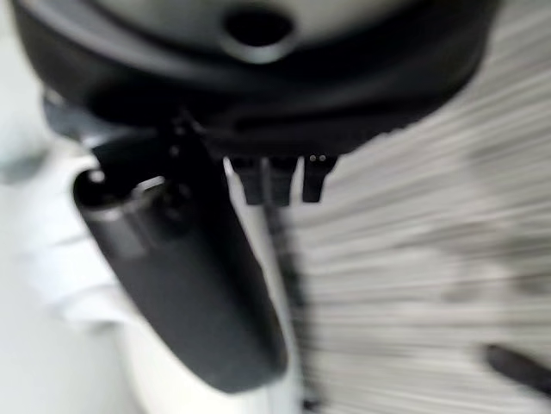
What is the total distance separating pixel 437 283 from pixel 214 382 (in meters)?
0.65

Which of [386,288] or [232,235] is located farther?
[386,288]

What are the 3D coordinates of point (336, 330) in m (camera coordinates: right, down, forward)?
(0.184, 0.345, 0.782)

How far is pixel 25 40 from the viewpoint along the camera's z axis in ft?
0.14

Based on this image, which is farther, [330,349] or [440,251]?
[330,349]

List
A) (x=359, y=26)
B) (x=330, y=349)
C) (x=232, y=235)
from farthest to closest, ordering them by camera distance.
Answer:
(x=330, y=349), (x=232, y=235), (x=359, y=26)

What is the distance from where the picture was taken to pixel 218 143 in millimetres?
64

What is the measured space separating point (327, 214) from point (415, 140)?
0.906 ft

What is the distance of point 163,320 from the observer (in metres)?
0.07

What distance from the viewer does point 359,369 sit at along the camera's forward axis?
761mm

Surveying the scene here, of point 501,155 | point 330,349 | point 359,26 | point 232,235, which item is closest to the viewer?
point 359,26

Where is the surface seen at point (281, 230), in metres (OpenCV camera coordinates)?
(0.022, 0.047, 0.824)

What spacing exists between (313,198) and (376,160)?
1.773 feet

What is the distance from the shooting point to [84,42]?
0.136ft

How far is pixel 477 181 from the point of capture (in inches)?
20.45

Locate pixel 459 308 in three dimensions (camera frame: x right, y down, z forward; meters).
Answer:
(0.411, 0.206, 0.580)

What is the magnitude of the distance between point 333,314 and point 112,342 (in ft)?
2.32

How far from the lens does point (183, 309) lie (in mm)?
67

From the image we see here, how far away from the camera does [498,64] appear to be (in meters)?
0.46

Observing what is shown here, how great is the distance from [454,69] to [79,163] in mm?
579

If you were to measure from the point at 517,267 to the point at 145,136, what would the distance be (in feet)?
2.26

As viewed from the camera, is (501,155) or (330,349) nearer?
(501,155)

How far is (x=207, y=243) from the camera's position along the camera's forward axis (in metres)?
0.06
